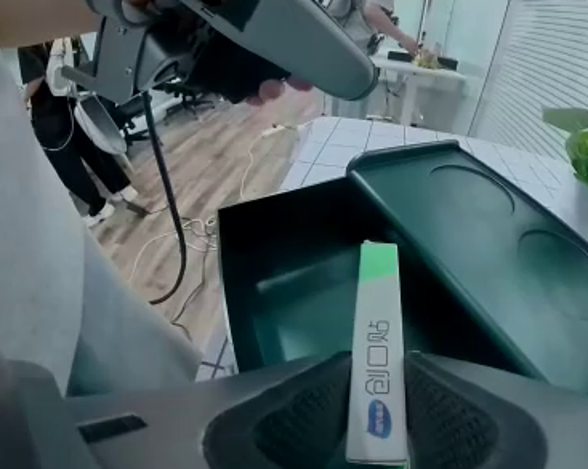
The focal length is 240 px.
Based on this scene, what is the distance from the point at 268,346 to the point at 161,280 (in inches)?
51.10

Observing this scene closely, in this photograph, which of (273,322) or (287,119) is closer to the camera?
(273,322)

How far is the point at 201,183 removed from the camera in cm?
190.7

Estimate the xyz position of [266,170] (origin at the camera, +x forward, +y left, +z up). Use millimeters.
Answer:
(1941, 225, 499)

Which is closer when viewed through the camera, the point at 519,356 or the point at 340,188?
the point at 519,356

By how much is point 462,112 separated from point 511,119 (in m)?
0.626

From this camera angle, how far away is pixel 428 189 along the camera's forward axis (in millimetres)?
176

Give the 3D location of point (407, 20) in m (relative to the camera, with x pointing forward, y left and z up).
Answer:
(2.341, -1.262, 2.905)

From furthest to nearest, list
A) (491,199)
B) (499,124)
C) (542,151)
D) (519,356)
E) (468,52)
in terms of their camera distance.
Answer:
1. (468,52)
2. (499,124)
3. (542,151)
4. (491,199)
5. (519,356)

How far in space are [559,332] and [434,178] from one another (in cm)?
15.7

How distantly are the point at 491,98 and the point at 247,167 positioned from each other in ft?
5.772

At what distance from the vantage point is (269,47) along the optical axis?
0.093 meters

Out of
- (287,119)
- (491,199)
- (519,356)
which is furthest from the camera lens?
(287,119)

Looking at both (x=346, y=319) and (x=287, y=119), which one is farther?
(x=287, y=119)

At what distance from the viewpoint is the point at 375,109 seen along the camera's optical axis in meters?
2.357

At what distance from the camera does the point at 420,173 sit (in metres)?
0.191

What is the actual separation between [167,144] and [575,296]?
3059 mm

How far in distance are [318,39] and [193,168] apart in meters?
2.228

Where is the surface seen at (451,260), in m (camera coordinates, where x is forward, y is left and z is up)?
(0.126, -0.095, -0.016)

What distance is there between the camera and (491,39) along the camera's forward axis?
74.8 centimetres

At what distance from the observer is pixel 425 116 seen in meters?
2.141

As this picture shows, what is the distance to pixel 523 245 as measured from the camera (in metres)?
0.122

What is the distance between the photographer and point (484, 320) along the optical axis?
0.097 m
